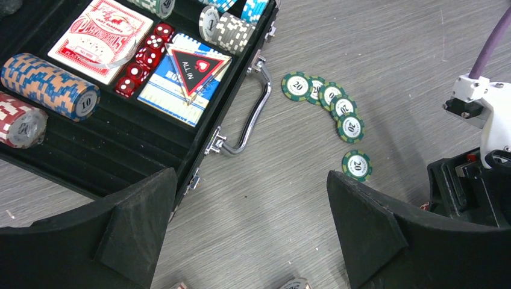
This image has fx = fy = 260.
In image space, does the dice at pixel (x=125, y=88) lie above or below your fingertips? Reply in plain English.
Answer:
In the photo, the dice at pixel (x=125, y=88) is above the fingertips.
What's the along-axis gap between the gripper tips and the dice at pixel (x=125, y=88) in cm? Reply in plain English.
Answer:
About 13.3 centimeters along the axis.
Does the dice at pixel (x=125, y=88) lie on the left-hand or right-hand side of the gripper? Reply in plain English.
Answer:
It's left for the dice at pixel (x=125, y=88).
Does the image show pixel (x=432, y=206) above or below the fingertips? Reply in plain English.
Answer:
Pixel (x=432, y=206) appears below the fingertips in the image.
